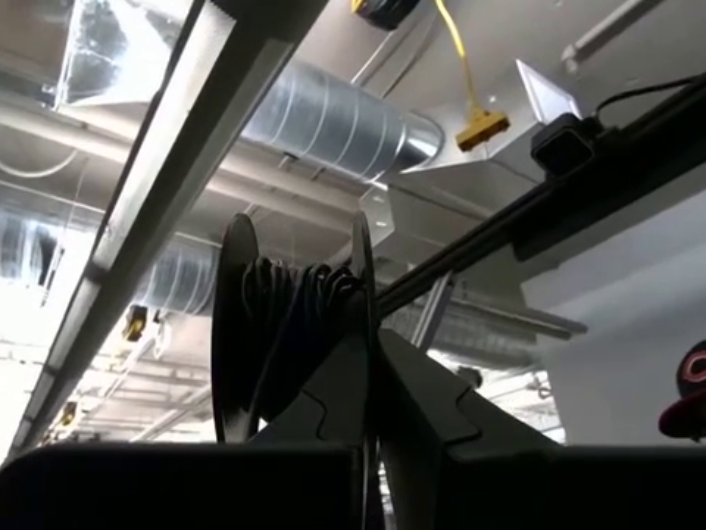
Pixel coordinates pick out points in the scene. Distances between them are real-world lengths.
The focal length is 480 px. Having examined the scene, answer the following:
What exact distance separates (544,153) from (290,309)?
1.369 ft

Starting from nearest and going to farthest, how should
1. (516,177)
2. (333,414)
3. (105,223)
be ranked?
(333,414) → (105,223) → (516,177)

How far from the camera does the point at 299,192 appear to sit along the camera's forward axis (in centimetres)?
236.6

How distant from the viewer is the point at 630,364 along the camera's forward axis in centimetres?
302.2

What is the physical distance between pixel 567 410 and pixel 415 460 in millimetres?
3673

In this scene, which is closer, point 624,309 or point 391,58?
point 391,58

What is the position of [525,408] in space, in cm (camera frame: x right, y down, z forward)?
(133.5, 111.4, 374.7)

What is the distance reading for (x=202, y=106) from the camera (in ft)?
3.455

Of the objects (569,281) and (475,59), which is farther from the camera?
(569,281)

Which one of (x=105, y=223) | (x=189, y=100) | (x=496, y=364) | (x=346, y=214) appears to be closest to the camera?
(x=189, y=100)

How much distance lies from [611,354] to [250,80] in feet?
9.809

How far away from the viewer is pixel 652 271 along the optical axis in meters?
3.021

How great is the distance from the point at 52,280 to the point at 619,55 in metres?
2.708

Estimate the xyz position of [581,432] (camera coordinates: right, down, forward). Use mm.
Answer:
(1504, 1103, 3195)

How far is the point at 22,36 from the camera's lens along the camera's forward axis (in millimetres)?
1203

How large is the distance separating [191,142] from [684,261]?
2927 millimetres

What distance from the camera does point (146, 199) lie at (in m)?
1.307

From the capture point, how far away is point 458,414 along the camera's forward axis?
0.066 metres

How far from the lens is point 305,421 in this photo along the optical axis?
0.064 metres

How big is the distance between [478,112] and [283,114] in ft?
2.240

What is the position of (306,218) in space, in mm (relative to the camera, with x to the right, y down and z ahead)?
(-251, -247, 2539)

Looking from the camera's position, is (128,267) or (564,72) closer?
(128,267)

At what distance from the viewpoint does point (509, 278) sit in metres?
3.625
